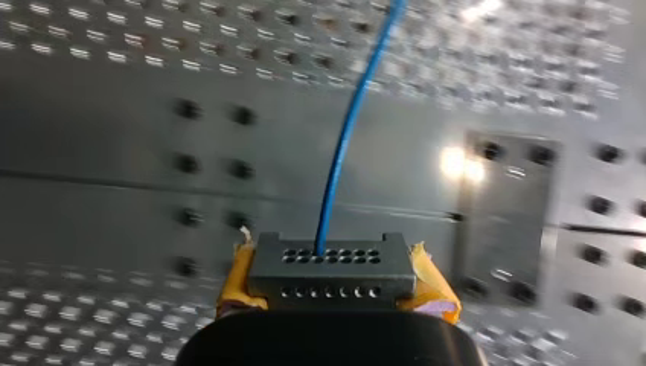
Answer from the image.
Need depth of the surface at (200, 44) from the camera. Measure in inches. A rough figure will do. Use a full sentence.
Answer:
The scene depth at the surface at (200, 44) is 10 inches.
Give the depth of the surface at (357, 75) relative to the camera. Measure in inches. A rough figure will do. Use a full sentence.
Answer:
By my estimate, the surface at (357, 75) is 10 inches from the camera.
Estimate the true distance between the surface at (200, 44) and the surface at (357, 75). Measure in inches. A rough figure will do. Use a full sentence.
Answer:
From the surface at (200, 44) to the surface at (357, 75) it is 3 inches.
